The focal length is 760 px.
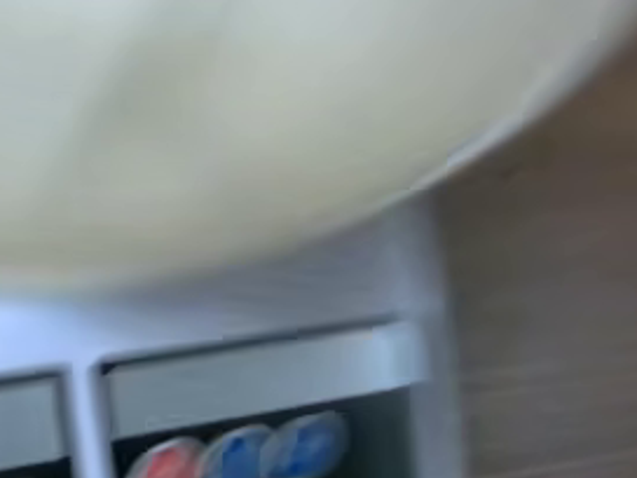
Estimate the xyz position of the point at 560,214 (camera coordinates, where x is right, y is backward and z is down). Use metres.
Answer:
(0.062, -0.209, -0.006)

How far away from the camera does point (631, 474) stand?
201 millimetres

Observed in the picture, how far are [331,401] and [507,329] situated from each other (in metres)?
0.061

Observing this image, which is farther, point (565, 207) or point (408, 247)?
point (565, 207)

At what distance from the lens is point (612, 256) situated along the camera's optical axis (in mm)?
212

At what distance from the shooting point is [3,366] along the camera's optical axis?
0.431ft

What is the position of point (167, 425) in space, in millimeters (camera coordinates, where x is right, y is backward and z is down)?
(-29, -142, 36)

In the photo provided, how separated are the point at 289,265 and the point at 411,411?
4.1cm

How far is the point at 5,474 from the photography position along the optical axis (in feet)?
0.427

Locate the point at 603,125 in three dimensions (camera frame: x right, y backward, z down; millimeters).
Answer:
(76, -219, -30)

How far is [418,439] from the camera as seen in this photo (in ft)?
0.532

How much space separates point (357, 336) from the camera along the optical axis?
15.9cm

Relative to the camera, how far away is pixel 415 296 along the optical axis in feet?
0.541

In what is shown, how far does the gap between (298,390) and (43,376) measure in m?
0.051

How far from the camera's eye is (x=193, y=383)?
0.145 metres

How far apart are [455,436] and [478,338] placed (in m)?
0.025

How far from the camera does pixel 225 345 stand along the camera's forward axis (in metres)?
0.148

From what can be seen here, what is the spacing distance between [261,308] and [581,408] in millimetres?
97
